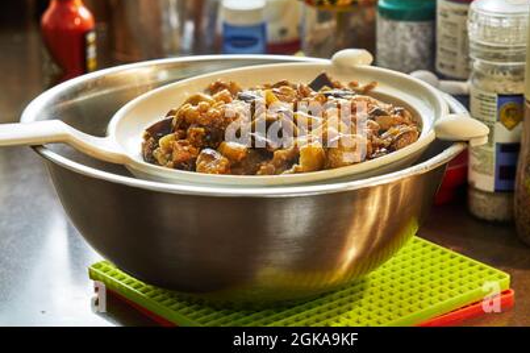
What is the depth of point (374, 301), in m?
0.93
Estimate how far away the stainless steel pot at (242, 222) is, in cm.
85.3
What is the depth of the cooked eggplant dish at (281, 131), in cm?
90.0
